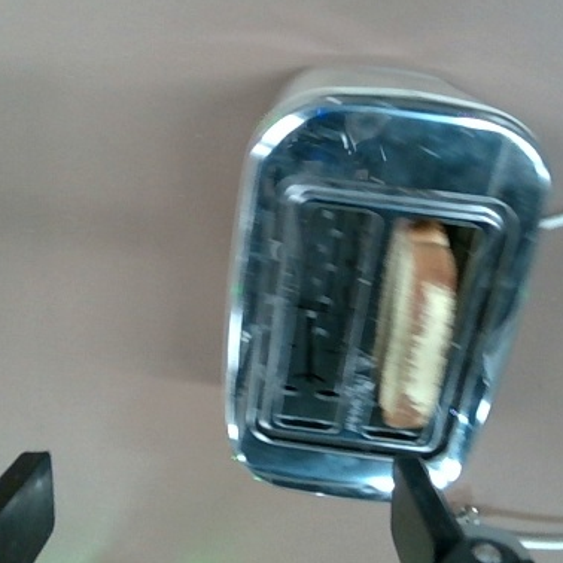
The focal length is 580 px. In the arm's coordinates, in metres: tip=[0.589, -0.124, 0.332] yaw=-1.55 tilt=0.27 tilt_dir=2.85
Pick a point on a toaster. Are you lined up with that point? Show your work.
Toaster: at (292, 197)
Where the gripper would land: (266, 266)
Error right in the picture: about 0.014 m
Error up in the picture: about 0.039 m
Picture right, in the arm's axes = (cos(yaw), sin(yaw)) = (cos(-1.55), sin(-1.55)) = (0.021, -1.000)
Picture up, in the arm's axes = (-sin(yaw), cos(yaw)) = (1.000, 0.021)
Move = error right * picture right + error up * picture up = 0.014 * (0.021, -1.000) + 0.039 * (1.000, 0.021) = (0.039, -0.013) m
New position = tip + move = (0.589, -0.124) + (0.039, -0.013) = (0.628, -0.137) m
Length of the move = sqrt(0.039^2 + (-0.013)^2) = 0.041 m
Lined up (within 0.02 m)? 0.041 >= 0.02, so no
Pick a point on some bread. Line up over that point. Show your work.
Bread: at (419, 323)
Where the gripper would land: (266, 266)
Error right in the picture: about 0.075 m
Error up in the picture: about -0.014 m
Picture right, in the arm's axes = (cos(yaw), sin(yaw)) = (cos(-1.55), sin(-1.55)) = (0.021, -1.000)
Picture up, in the arm's axes = (-sin(yaw), cos(yaw)) = (1.000, 0.021)
Move = error right * picture right + error up * picture up = 0.075 * (0.021, -1.000) + (-0.014) * (1.000, 0.021) = (-0.012, -0.075) m
New position = tip + move = (0.589, -0.124) + (-0.012, -0.075) = (0.577, -0.199) m
Length of the move = sqrt((-0.012)^2 + (-0.075)^2) = 0.076 m
Lined up already (within 0.02 m)? 0.076 >= 0.02, so no
